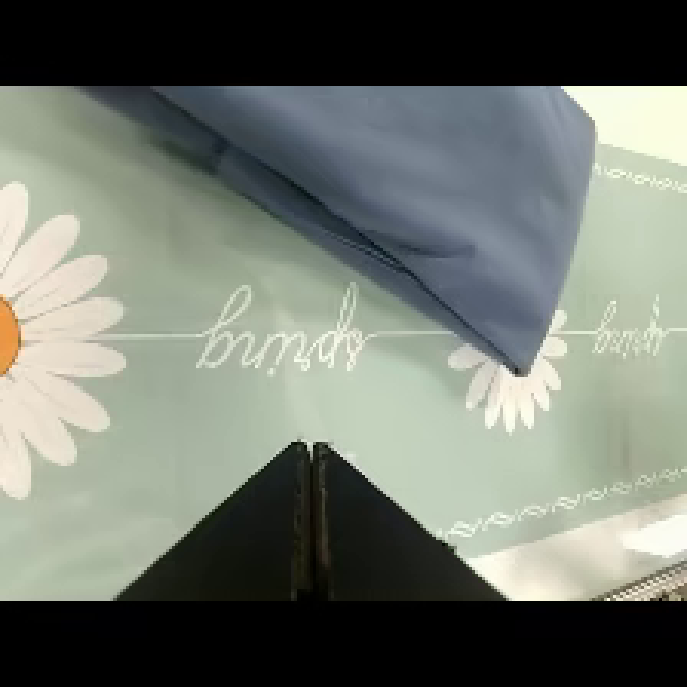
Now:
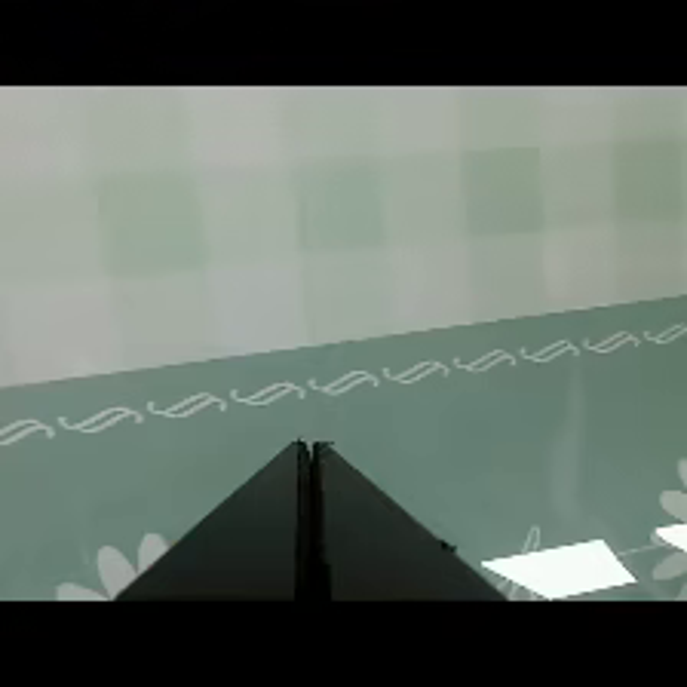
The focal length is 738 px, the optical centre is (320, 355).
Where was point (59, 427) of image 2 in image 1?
out of view
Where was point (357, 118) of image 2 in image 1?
out of view
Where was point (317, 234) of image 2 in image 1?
out of view
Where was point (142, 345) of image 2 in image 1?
out of view
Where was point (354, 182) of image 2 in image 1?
out of view
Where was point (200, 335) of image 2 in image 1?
out of view
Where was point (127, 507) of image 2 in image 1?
out of view
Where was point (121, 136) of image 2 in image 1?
out of view
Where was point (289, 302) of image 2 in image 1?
out of view
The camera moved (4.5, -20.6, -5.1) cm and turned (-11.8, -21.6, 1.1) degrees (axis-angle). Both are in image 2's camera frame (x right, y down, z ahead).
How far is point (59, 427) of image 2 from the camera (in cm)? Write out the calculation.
In image 1: out of view, so can't triangulate
Estimated depth ≈ 30.6 cm
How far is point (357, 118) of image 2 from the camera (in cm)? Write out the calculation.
In image 1: out of view, so can't triangulate
Estimated depth ≈ 32.7 cm
